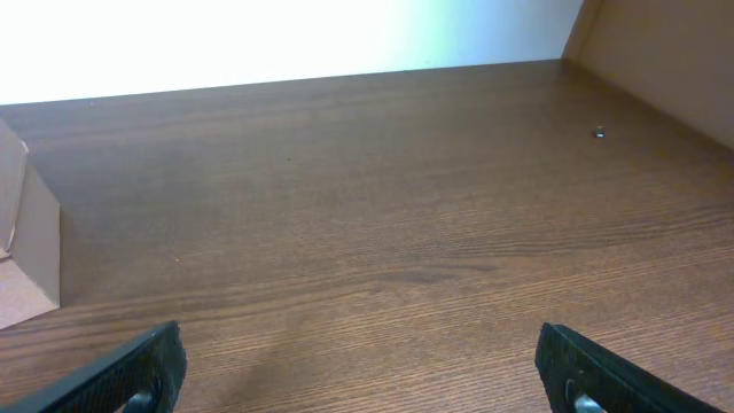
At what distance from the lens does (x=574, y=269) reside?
303 millimetres

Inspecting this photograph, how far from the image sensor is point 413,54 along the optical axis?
612 mm

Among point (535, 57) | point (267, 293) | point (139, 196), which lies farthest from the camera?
point (535, 57)

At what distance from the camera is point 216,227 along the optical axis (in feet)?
1.096

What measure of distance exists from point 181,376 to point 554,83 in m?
0.663

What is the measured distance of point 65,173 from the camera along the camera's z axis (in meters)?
0.393

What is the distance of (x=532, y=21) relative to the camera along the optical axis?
624 millimetres

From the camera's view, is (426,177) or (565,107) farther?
(565,107)

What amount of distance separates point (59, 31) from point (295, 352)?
0.533 metres

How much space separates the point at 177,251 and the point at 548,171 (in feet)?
1.252

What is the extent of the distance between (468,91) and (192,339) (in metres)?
0.496

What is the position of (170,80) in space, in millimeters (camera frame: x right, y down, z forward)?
(-289, -186, 552)

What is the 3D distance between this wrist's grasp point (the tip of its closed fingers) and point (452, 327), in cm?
18.5

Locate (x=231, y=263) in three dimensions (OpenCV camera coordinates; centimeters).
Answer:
(-10.8, 4.8, 30.4)

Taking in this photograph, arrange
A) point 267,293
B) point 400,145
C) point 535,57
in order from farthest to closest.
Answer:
1. point 535,57
2. point 400,145
3. point 267,293

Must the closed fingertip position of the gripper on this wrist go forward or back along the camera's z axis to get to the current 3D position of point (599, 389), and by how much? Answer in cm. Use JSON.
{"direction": "back", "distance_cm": 2.3}

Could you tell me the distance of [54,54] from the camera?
0.495 metres

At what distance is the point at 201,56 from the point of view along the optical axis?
0.540 m

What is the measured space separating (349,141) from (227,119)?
0.170 metres

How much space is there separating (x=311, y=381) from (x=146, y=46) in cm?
51.3

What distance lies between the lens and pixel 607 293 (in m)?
0.286

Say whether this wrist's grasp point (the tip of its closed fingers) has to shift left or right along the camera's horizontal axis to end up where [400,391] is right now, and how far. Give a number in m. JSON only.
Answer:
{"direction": "right", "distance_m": 0.023}

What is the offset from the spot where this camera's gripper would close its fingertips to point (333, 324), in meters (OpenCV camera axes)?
(-0.021, 0.049, 0.167)

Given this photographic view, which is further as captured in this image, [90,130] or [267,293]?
[90,130]

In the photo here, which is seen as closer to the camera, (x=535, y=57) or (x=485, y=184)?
(x=485, y=184)

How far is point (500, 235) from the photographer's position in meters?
0.331

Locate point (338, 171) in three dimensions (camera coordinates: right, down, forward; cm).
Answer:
(-2.7, -3.6, 40.4)
